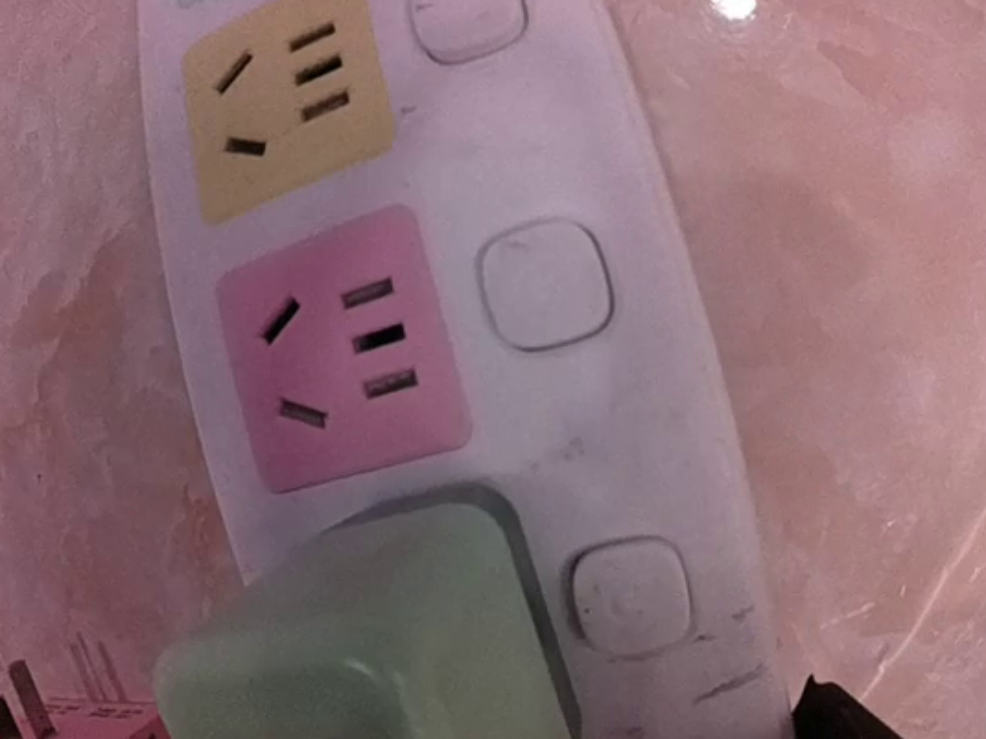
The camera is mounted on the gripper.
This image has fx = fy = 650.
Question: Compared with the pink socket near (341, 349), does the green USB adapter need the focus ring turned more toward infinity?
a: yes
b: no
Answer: b

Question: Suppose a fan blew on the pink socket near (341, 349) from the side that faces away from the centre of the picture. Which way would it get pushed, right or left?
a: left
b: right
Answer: b

